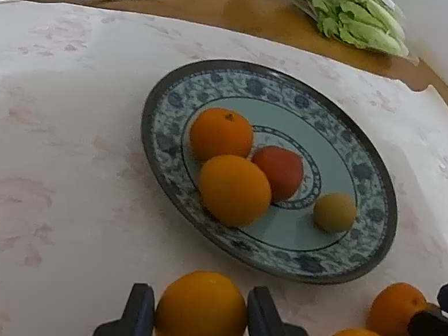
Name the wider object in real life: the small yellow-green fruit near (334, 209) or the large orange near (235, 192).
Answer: the large orange
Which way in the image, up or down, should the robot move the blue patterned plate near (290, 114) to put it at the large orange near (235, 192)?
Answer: down
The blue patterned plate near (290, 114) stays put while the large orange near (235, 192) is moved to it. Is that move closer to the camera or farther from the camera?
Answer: farther
